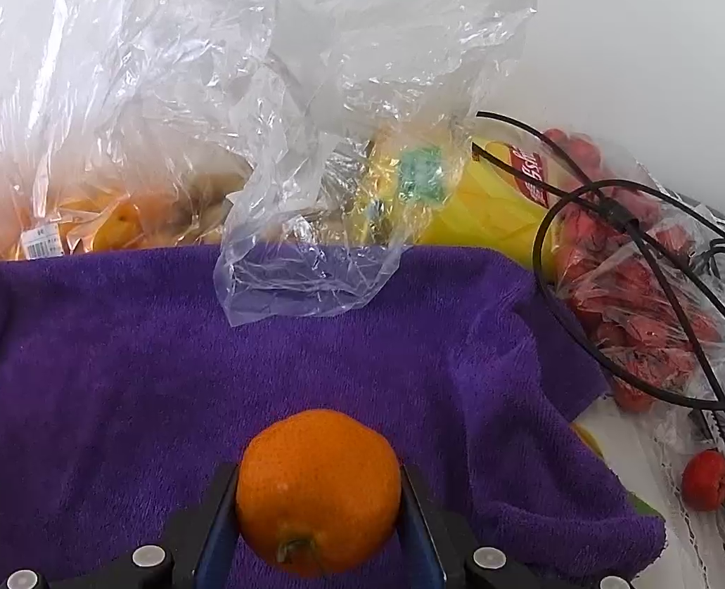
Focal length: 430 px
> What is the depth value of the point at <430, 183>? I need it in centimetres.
18.4 centimetres.
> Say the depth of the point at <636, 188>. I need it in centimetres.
The camera is 21.9 centimetres from the point at <636, 188>.
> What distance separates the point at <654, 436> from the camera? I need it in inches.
6.3 inches.
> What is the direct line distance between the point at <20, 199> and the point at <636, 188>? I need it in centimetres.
roughly 37.8 centimetres
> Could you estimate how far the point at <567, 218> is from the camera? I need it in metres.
0.213 metres or so.
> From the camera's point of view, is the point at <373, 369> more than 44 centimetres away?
nope
